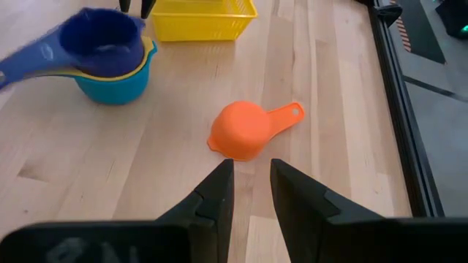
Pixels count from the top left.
Straight-line distance, gripper fingertips to the orange cup? around 6.4 inches
